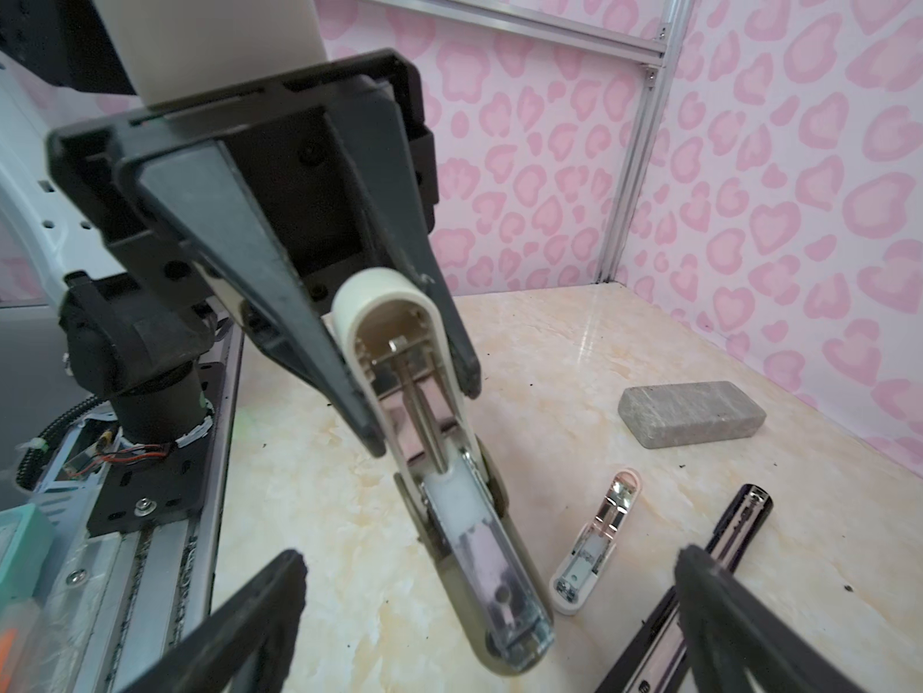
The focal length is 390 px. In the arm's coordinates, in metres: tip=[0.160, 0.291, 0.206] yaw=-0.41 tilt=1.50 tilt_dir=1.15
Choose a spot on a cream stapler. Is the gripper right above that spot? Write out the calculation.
Cream stapler: at (495, 570)
Going straight down, the gripper lands at: (480, 590)
Gap right in the image ~ 0.004 m
Gap up in the image ~ 0.004 m
Image right, in the arm's axes = (cos(yaw), sin(yaw)) = (cos(-0.41), sin(-0.41)) = (0.917, -0.399)
Image up, in the arm's axes = (-sin(yaw), cos(yaw)) = (0.399, 0.917)
Move = gap right * image right + gap up * image up = 0.004 * (0.917, -0.399) + 0.004 * (0.399, 0.917) = (0.005, 0.002) m
New position = tip + move = (0.160, 0.291) + (0.005, 0.002) = (0.165, 0.293) m
Distance to move = sqrt(0.005**2 + 0.002**2) = 0.005 m
Lined up (within 0.02 m)? 0.005 < 0.02, so yes
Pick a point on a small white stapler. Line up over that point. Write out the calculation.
Small white stapler: at (597, 540)
Going straight down, the gripper lands at: (480, 590)
Gap right in the image ~ 0.109 m
Gap up in the image ~ 0.137 m
Image right, in the arm's axes = (cos(yaw), sin(yaw)) = (cos(-0.41), sin(-0.41)) = (0.917, -0.399)
Image up, in the arm's axes = (-sin(yaw), cos(yaw)) = (0.399, 0.917)
Move = gap right * image right + gap up * image up = 0.109 * (0.917, -0.399) + 0.137 * (0.399, 0.917) = (0.155, 0.082) m
New position = tip + move = (0.160, 0.291) + (0.155, 0.082) = (0.315, 0.373) m
Distance to move = sqrt(0.155**2 + 0.082**2) = 0.175 m
Lined up before moving (within 0.02 m)? 0.175 >= 0.02, so no
